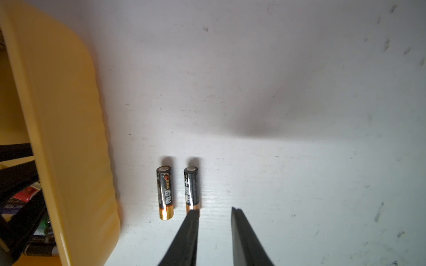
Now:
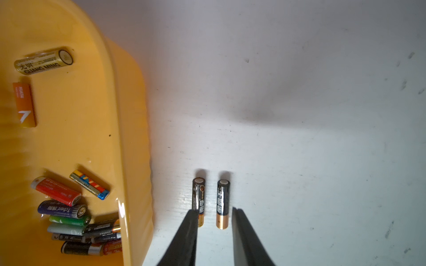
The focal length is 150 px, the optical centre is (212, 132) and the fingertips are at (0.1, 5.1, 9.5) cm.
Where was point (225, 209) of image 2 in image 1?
[194, 198]
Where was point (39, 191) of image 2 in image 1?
out of view
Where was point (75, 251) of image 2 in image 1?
[38, 252]
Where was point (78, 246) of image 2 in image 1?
[41, 247]
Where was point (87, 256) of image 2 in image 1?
[50, 257]
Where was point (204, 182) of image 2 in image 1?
[170, 170]
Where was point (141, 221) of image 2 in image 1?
[89, 220]
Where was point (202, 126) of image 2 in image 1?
[163, 109]
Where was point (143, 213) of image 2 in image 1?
[94, 210]
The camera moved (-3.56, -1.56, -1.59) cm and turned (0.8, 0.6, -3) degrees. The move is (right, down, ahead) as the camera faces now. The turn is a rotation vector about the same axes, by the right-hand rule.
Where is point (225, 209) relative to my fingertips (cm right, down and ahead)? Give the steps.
Match in image 1: (194, 198)
Lens distortion: small
Without the rotation = (194, 198) rotated by (-0.8, -0.6, 3) degrees = (189, 200)
Parallax in x = 189 - 225 = -36 px
Pixels from centre = 189 - 212 = -23 px
Depth = (focal length * move right - pixels from centre * move ahead) / parallax = (150 * (-3.56) - (-23) * (-1.59)) / (-36) = (-534 - 36.57) / (-36) = -570.57 / (-36) = 15.8 cm
Right of the camera: about 1.4 cm
Down from the camera: about 7.7 cm
Offset = (right, down, depth) - fingertips = (1.4, 7.7, 15.8) - (0.1, 5.1, 9.5) = (1.3, 2.6, 6.3) cm
Is that point where the fingertips would close? no
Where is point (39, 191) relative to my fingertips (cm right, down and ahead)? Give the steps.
Match in image 1: out of view, so can't triangulate
Estimated depth: about 16.1 cm
Right of the camera: about -18.7 cm
Down from the camera: about 6.0 cm
Offset = (right, down, depth) - fingertips = (-18.7, 6.0, 16.1) - (0.1, 5.1, 9.5) = (-18.8, 0.9, 6.6) cm
Is that point where the fingertips would close? no
